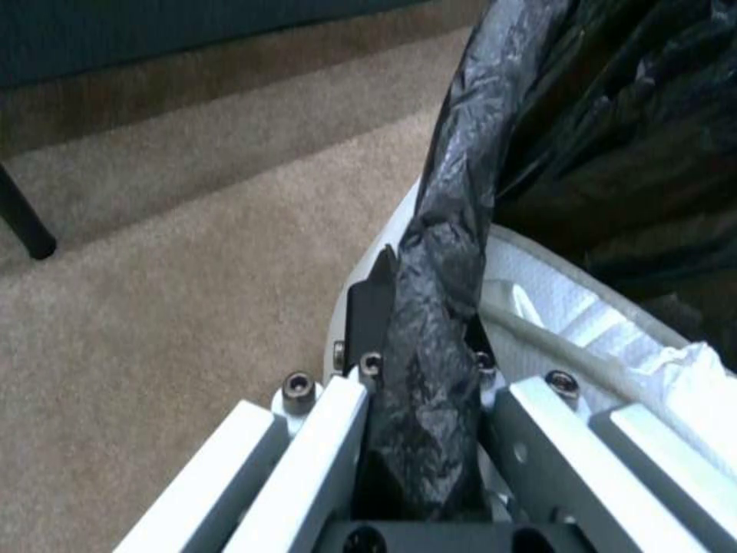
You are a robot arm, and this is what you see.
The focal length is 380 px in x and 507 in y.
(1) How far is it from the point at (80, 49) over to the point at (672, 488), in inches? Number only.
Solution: 16
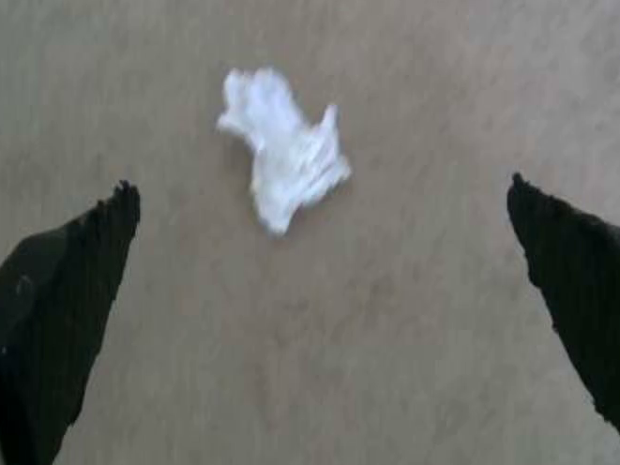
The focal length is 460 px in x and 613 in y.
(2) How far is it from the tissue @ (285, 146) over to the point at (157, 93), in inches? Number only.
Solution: 4
